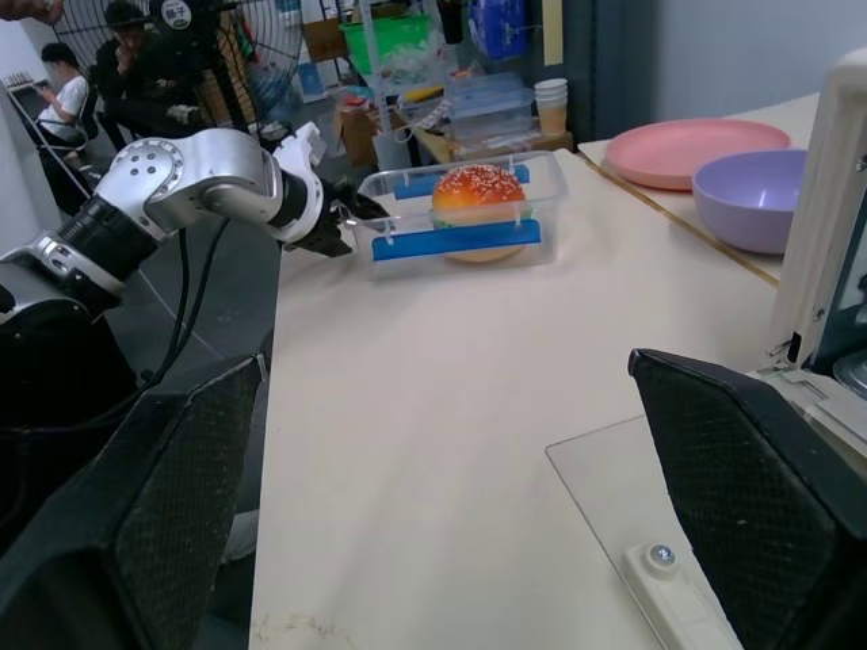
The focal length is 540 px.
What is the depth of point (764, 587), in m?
0.065
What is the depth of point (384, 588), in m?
0.256
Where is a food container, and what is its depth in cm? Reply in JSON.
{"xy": [420, 240], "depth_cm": 47.0}
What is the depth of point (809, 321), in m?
0.267
